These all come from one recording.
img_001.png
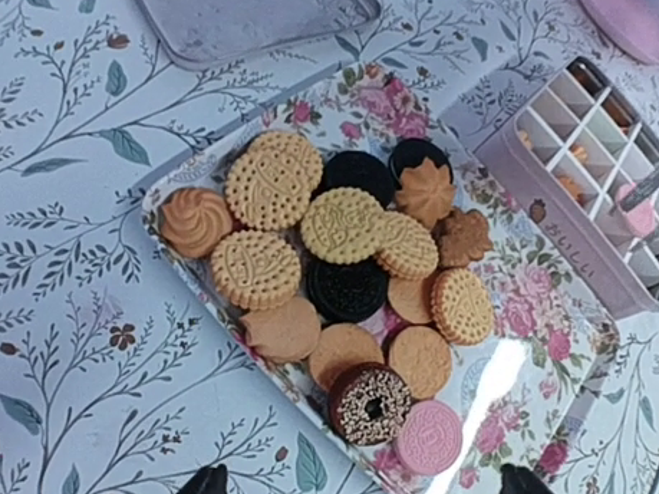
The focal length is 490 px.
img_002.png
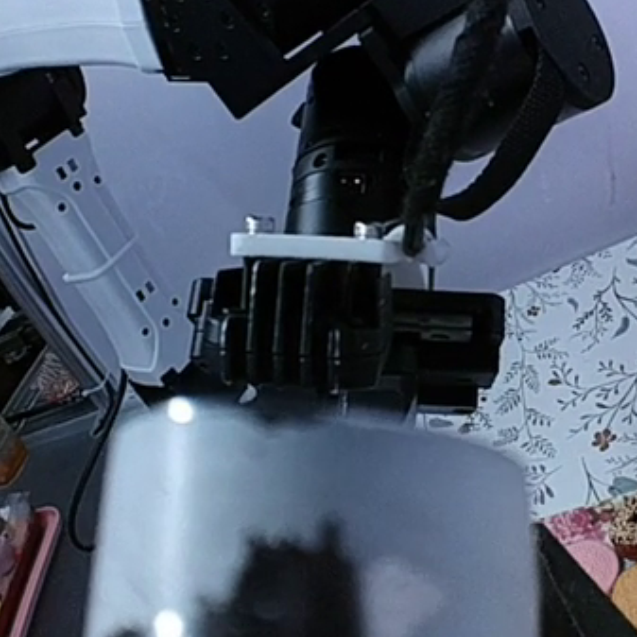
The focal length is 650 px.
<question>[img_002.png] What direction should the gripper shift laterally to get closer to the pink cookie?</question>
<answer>right</answer>
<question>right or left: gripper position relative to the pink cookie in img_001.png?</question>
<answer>left</answer>
